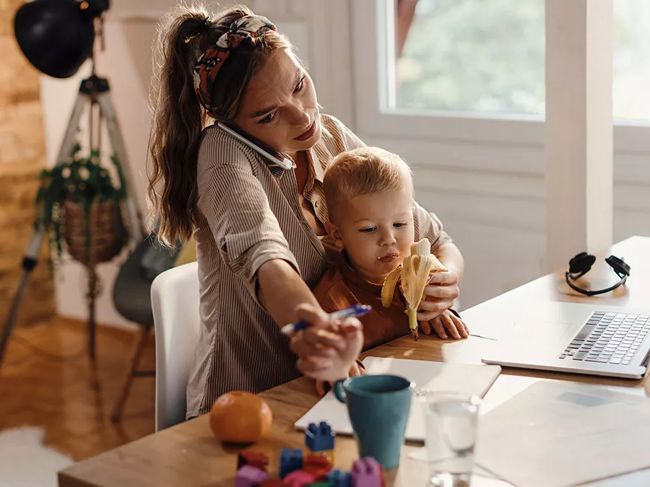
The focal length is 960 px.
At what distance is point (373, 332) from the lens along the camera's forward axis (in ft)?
5.00

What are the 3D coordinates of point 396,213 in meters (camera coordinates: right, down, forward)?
(0.11, -0.05, 1.48)

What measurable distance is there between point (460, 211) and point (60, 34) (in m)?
1.40

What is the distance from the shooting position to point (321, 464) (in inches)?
39.9

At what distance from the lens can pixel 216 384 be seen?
153 cm

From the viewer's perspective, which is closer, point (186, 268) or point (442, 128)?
point (186, 268)

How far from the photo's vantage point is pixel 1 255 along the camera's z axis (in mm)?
4172

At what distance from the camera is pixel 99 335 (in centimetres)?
415

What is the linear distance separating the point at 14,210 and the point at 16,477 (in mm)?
1712

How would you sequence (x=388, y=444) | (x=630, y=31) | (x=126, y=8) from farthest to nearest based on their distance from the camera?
(x=126, y=8), (x=630, y=31), (x=388, y=444)

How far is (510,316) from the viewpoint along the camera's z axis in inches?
65.4

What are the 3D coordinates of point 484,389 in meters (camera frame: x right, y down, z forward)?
(0.22, 0.20, 1.31)

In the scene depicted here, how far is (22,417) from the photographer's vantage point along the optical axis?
129 inches

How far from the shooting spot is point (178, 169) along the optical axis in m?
1.52

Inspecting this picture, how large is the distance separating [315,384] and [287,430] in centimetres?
14

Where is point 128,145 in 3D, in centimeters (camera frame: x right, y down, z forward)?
(-83, -41, 399)

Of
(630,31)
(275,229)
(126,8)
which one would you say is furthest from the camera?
(126,8)

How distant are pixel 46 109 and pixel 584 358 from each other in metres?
3.35

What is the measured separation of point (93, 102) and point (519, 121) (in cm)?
148

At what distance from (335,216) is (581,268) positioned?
0.59m

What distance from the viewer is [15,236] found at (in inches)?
166

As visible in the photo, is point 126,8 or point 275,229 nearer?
point 275,229

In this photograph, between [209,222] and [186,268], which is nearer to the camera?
[209,222]
